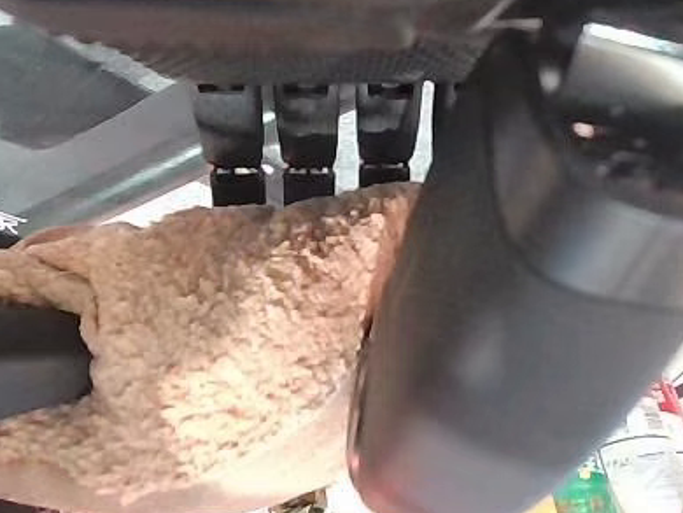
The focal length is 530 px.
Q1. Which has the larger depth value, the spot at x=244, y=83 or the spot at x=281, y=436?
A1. spot at x=281, y=436

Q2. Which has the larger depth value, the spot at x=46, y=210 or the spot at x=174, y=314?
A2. spot at x=46, y=210

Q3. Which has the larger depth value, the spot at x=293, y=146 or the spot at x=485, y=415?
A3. spot at x=293, y=146

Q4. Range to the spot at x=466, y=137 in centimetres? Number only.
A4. 6.7

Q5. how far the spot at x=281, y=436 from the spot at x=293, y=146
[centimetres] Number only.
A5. 6.8

